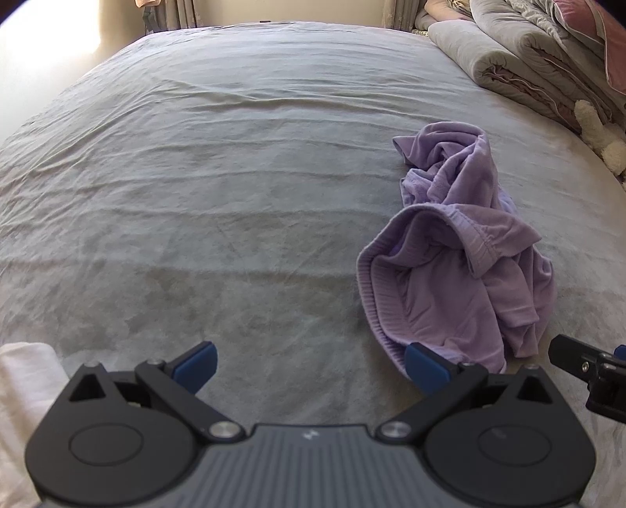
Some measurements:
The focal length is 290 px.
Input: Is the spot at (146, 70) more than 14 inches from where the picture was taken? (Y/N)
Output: Y.
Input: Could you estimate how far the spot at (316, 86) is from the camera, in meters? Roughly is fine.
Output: I'd say 0.42 meters.
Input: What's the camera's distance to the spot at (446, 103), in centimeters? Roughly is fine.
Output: Estimated at 42 centimeters.
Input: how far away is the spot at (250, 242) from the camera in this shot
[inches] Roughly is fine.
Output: 9 inches.
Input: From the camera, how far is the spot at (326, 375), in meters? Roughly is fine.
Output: The camera is 0.17 meters from the spot at (326, 375).
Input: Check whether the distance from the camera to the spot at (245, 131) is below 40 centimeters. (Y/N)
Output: Y.
